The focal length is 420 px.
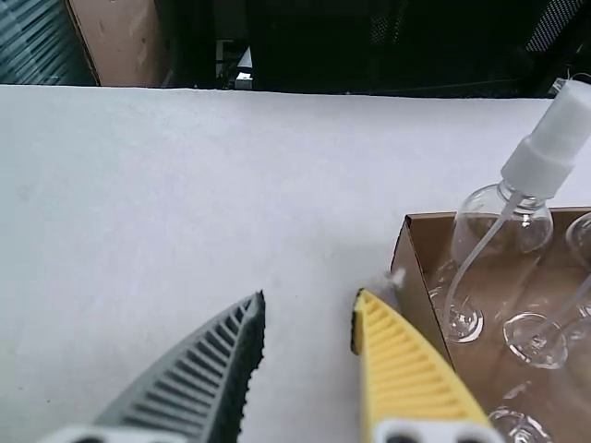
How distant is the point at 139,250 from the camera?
0.289 metres

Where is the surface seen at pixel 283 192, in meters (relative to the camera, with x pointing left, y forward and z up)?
(0.009, 0.333, 0.024)

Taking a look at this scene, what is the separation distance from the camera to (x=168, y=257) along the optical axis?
0.285 meters

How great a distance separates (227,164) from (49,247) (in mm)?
147

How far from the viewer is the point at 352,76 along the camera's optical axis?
0.593 meters

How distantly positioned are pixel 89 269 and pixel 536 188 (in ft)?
0.855

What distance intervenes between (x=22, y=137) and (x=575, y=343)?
46.0 cm

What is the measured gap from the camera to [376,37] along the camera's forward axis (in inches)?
21.06

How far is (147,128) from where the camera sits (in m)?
0.394

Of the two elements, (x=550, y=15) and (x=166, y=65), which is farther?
(x=166, y=65)

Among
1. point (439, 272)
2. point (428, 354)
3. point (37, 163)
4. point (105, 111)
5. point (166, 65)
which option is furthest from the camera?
point (166, 65)

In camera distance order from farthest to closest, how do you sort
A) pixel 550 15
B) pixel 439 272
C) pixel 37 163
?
pixel 550 15 → pixel 37 163 → pixel 439 272

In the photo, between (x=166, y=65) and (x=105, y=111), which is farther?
(x=166, y=65)

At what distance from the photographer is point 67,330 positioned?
24.5 centimetres

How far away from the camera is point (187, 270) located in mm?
277

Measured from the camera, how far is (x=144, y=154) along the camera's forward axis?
1.199 ft

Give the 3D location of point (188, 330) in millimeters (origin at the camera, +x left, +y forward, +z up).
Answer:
(63, 246, -64)

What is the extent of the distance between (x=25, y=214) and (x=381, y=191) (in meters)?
0.271

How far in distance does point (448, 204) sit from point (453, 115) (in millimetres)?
119

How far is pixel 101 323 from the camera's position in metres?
0.249

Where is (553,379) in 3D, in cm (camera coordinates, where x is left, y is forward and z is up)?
(-14.2, 23.0, -8.6)

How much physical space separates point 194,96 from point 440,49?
1.050 ft

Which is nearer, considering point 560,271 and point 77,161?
point 560,271
